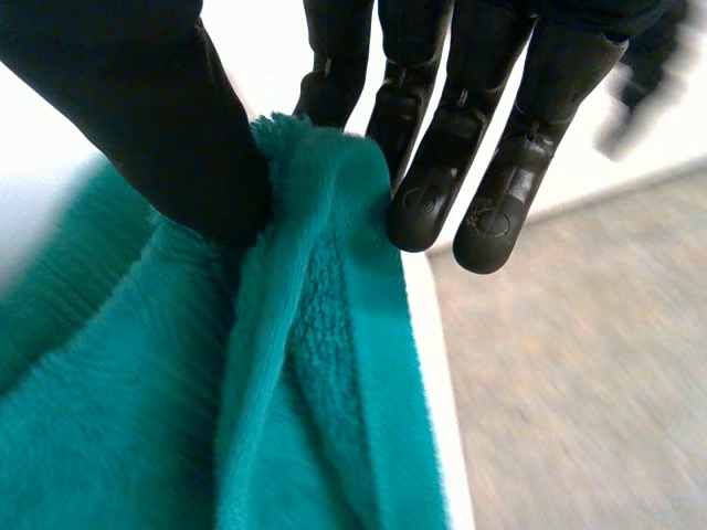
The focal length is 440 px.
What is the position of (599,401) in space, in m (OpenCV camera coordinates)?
(0.346, 0.194, 0.599)

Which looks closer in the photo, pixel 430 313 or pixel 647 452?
pixel 647 452

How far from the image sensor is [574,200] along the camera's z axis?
2.623ft

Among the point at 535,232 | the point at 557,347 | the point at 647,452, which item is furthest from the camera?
the point at 535,232

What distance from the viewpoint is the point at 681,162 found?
2.438ft

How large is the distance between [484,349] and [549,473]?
8.00 inches

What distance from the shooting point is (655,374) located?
58.4 centimetres

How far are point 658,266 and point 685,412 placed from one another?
0.223 meters

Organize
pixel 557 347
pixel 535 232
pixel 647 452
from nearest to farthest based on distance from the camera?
1. pixel 647 452
2. pixel 557 347
3. pixel 535 232

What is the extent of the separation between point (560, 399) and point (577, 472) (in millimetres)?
98

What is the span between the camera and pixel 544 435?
0.606 m

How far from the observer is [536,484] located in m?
0.578

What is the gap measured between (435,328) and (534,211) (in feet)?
0.973

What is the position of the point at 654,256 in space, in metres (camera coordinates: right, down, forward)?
(0.477, -0.007, 0.674)

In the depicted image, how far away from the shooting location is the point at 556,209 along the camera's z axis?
808mm

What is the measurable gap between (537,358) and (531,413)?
8.7cm

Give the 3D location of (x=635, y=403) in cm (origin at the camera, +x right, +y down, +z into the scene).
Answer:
(38.3, 19.1, 57.7)

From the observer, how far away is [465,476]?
2.047ft

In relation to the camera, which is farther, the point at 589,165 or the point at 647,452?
the point at 589,165

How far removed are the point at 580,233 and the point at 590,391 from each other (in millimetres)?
282

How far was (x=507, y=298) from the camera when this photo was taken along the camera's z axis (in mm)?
752

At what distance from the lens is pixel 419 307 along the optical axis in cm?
73.7
